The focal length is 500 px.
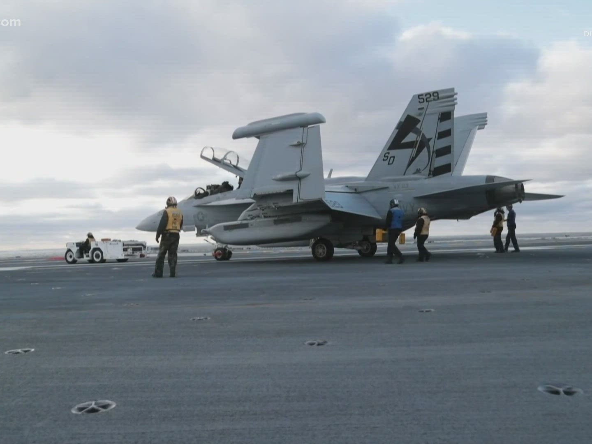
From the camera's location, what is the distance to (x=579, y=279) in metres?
8.43

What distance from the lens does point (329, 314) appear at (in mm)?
5510

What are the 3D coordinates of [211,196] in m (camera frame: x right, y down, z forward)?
(-3.08, -0.94, 18.10)

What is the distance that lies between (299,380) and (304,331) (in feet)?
4.97

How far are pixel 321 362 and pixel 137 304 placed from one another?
13.1 ft

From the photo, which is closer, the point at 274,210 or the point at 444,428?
the point at 444,428

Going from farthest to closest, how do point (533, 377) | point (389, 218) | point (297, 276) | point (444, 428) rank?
point (389, 218) > point (297, 276) > point (533, 377) > point (444, 428)

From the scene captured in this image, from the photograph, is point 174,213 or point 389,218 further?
point 389,218

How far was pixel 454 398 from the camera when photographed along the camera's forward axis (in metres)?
2.71

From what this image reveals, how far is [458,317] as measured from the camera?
5074 millimetres

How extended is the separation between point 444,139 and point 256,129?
6.15 meters

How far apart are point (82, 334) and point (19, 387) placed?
5.73 ft

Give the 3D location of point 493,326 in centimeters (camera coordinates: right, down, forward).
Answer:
(183, 97, 462)

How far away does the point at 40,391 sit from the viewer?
9.82ft

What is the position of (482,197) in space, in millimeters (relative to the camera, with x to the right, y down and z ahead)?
(5686, -759, 15163)

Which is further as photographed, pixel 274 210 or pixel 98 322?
pixel 274 210

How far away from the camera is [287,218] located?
15.4 metres

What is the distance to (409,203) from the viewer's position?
619 inches

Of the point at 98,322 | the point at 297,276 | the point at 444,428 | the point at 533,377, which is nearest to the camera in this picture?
the point at 444,428

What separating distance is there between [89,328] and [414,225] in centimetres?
1277

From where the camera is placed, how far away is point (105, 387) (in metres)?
3.05

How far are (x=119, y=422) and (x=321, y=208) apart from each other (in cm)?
1269

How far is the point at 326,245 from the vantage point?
16241 millimetres
